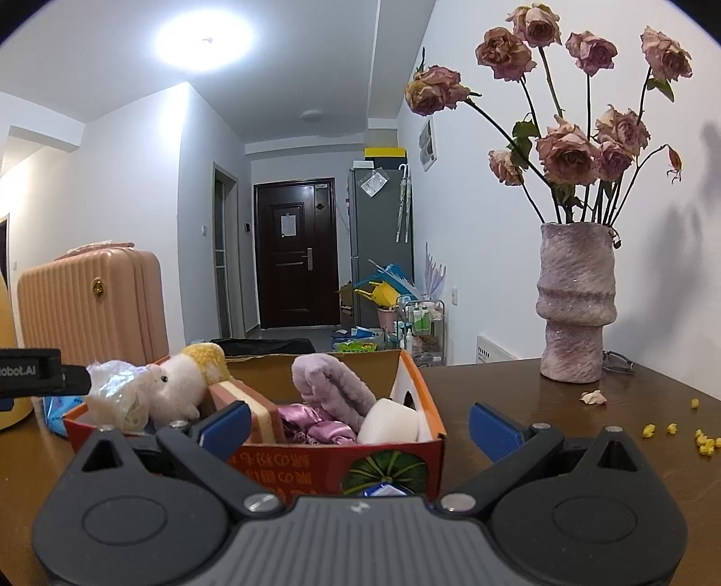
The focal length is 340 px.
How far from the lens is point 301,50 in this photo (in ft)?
6.612

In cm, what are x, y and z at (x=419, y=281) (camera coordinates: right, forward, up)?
(47.5, 274.1, 36.1)

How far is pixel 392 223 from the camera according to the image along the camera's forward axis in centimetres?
290.5

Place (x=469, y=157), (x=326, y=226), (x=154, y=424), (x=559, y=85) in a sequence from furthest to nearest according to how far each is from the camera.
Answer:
1. (x=326, y=226)
2. (x=469, y=157)
3. (x=559, y=85)
4. (x=154, y=424)

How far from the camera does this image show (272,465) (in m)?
0.202

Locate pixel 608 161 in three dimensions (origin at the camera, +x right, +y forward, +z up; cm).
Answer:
(30.7, 29.5, 20.4)

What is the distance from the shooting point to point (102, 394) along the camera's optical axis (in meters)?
0.192

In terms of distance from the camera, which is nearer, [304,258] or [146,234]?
[146,234]

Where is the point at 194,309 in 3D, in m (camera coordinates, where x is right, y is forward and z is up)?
(-1.506, 2.769, 0.141)

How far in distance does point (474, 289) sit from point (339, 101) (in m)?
2.860

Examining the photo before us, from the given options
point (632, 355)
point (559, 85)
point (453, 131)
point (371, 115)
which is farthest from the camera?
point (371, 115)

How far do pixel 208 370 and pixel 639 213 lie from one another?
745 mm

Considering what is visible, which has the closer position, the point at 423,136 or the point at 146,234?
the point at 423,136

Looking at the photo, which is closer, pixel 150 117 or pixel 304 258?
pixel 150 117

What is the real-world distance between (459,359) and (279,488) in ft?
5.420

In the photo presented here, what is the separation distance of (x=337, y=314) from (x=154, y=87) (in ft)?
12.361

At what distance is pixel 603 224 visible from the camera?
38.4cm

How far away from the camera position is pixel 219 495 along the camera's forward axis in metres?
0.057

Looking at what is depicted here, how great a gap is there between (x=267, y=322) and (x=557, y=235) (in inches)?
184.25

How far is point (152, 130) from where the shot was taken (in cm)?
218.1

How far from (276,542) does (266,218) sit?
16.195 ft

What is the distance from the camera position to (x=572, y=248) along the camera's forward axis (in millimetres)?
396

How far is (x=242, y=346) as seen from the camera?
128.0cm
